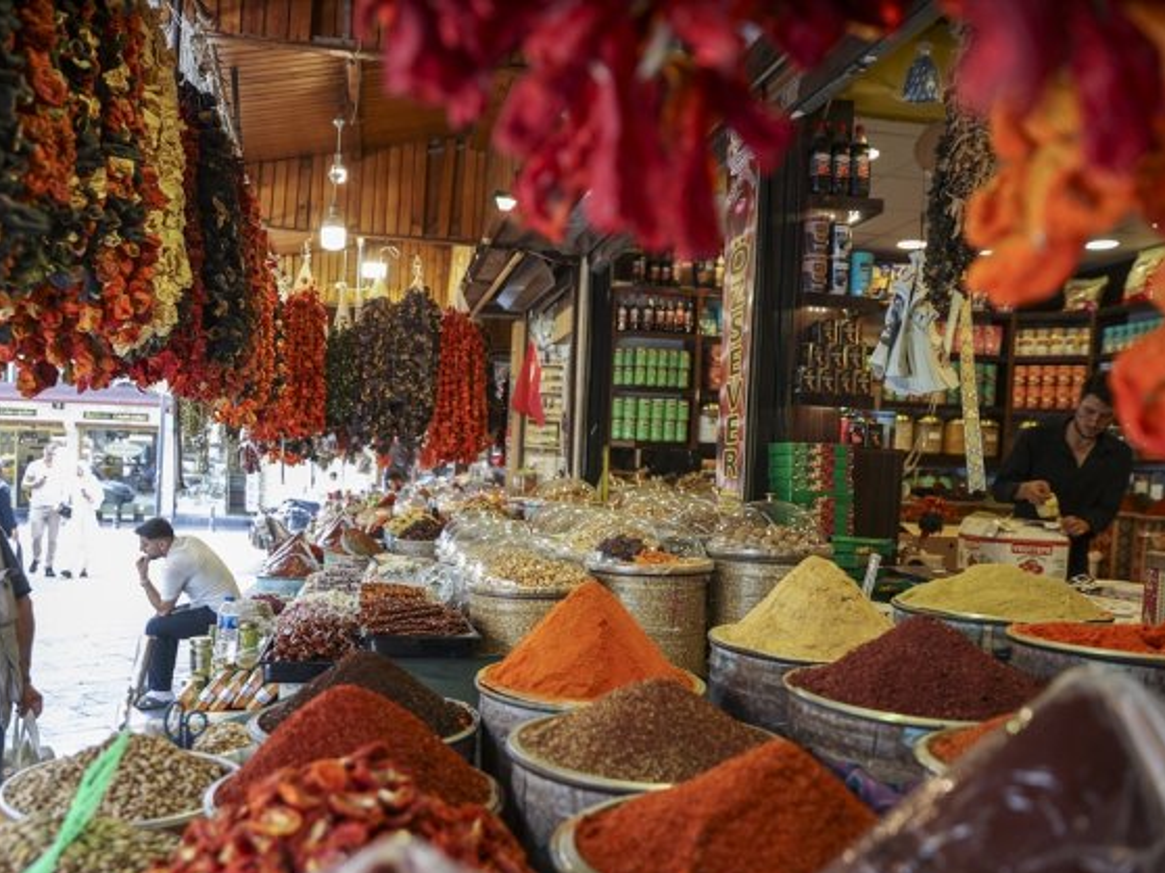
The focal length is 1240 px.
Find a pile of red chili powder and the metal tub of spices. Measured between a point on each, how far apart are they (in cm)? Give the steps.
Pile of red chili powder: at (727, 834), depth ~ 130.3 cm
Metal tub of spices: at (614, 752), depth ~ 162.0 cm
Offset in the image plane ~ 8.8 cm
Depth offset = 162.0 - 130.3 = 31.7 cm
Total distance = sqrt(offset in the image plane**2 + depth offset**2) = sqrt(8.8**2 + 31.7**2) = 32.9 cm
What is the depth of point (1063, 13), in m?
0.816
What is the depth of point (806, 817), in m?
1.327
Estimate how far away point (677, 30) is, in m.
0.866
